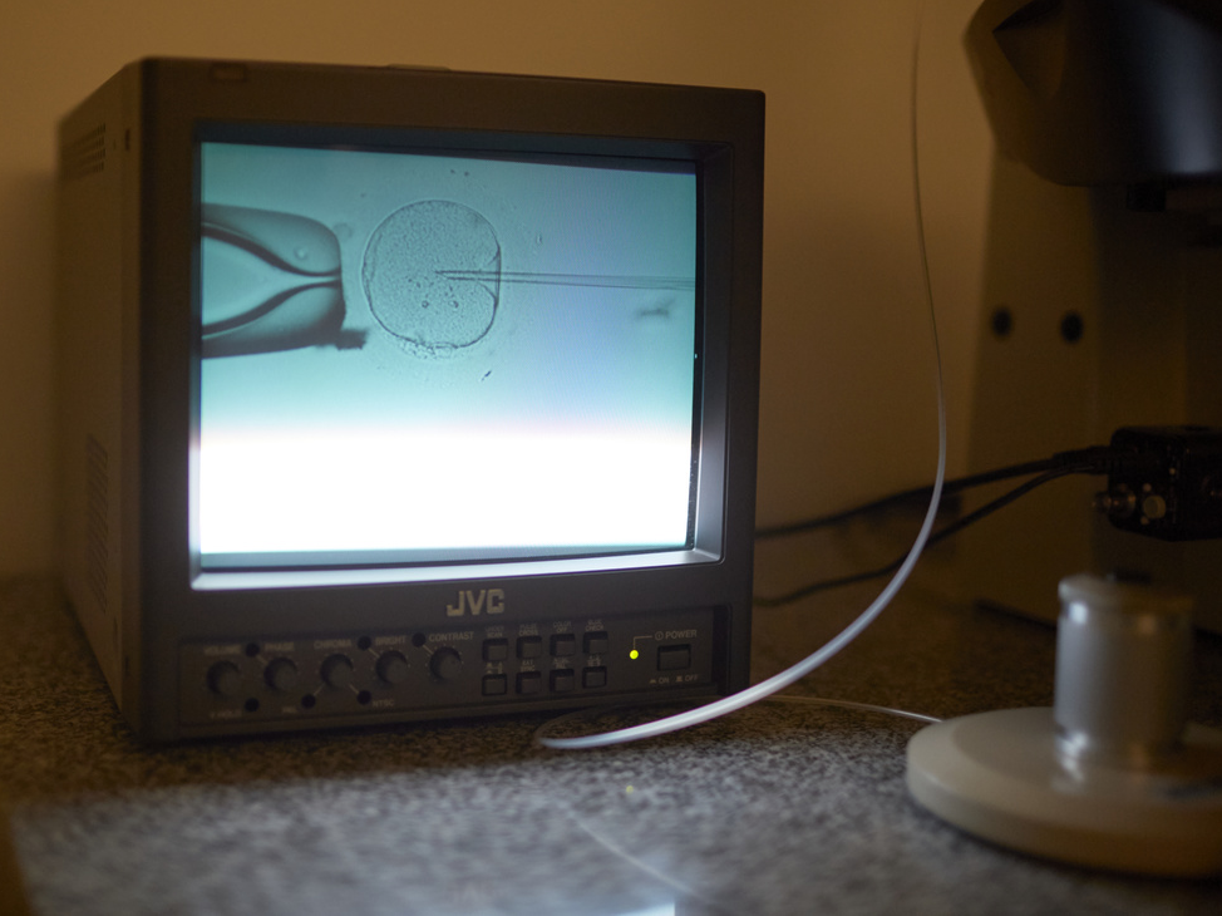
The longest measurement of the monitor control panel is around 18.9 cm.
Width-wise, the crt monitor comes in at 23.1 cm.
Width-wise, the monitor screen comes in at 17.8 cm.
The physical width of the monitor bezel comes out to 21.1 cm.
